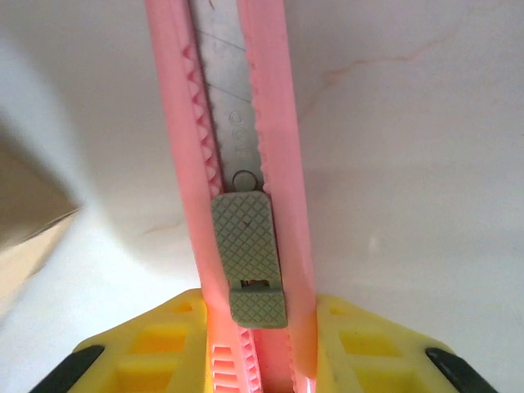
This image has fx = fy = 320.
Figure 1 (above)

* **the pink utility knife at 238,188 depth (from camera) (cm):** 7.8
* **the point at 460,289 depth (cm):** 10.5
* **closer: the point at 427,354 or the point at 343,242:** point at 427,354
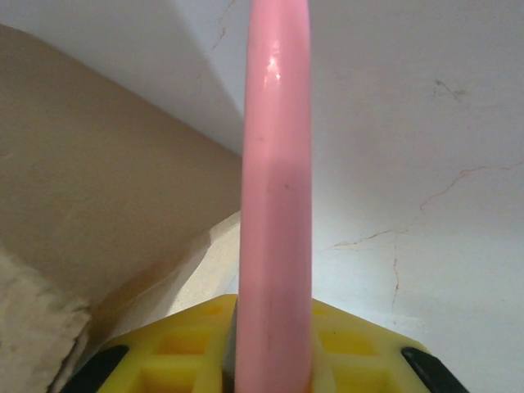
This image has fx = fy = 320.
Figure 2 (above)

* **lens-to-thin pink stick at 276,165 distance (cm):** 6.1
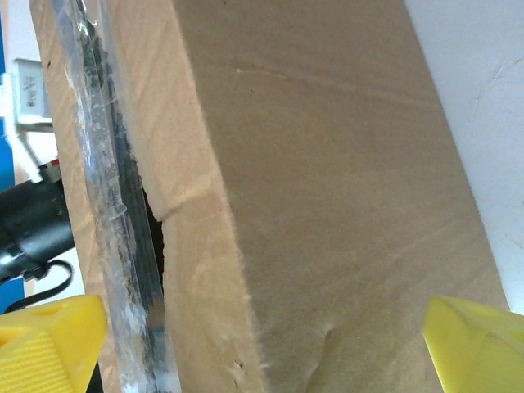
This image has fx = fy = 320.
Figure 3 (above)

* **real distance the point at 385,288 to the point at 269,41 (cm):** 8.3
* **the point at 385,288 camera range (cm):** 10.1
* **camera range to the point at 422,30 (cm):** 18.4
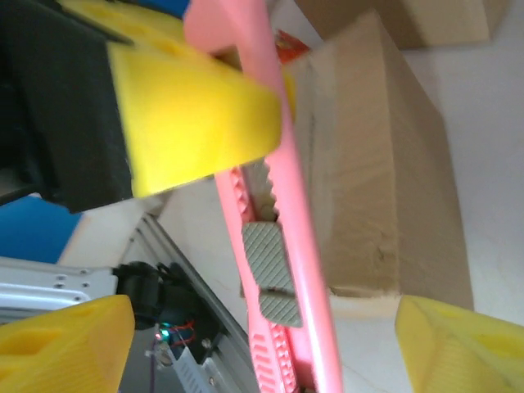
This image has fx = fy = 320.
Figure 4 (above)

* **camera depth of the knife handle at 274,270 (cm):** 9.7
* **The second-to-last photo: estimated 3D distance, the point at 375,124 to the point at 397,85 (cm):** 3.8
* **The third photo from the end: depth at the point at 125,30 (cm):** 21.7
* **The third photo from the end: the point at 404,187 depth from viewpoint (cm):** 18.4
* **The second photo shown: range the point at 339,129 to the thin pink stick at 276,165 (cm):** 13.9
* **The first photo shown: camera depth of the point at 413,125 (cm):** 8.9
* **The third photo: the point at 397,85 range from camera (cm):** 14.5
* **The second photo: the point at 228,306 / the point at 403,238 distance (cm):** 14.0
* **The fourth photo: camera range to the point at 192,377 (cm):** 48.4
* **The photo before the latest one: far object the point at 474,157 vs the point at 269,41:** point at 474,157
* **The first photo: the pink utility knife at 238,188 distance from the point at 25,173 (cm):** 9.0
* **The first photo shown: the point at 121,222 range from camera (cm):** 11.8
